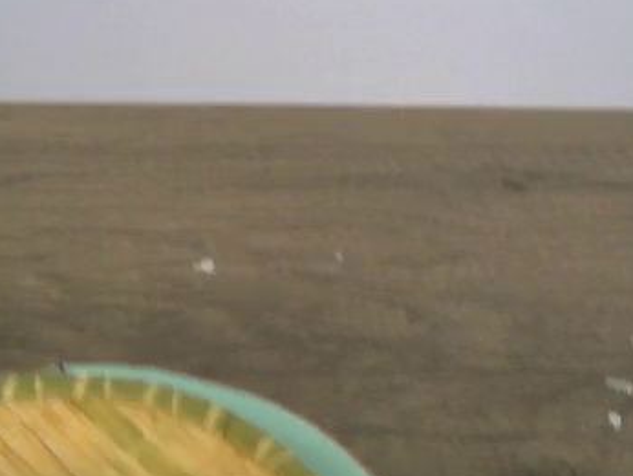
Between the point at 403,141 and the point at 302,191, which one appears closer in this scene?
the point at 302,191

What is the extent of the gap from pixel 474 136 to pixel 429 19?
7.4 centimetres

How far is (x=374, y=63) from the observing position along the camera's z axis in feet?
1.49

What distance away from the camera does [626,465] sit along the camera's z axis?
0.26 meters

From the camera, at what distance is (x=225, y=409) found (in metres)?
0.21

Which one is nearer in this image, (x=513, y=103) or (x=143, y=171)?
(x=143, y=171)

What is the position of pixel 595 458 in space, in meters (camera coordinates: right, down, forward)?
(0.099, 0.079, 0.259)

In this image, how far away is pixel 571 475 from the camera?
25.3cm

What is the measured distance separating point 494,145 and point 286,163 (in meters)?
0.13

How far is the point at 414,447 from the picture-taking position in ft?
0.84

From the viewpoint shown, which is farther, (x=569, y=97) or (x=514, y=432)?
(x=569, y=97)

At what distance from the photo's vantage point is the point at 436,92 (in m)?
0.47

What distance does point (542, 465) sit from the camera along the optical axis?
25.5 centimetres

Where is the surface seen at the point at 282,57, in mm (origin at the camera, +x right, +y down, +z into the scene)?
(-22, -110, 448)

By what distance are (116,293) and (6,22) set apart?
21.1 centimetres

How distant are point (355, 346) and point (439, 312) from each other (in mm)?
44

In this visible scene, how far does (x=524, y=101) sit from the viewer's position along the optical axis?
1.570 feet

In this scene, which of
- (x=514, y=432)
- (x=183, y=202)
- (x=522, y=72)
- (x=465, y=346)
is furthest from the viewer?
(x=522, y=72)

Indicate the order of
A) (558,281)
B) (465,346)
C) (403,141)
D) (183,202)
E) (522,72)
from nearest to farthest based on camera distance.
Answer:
(465,346), (558,281), (183,202), (403,141), (522,72)

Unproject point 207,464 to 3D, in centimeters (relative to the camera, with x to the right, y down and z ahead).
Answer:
(-3.1, 6.4, 19.8)

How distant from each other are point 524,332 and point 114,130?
0.26m

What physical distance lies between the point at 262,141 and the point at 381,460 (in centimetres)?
22.7

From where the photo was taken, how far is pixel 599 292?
335 millimetres
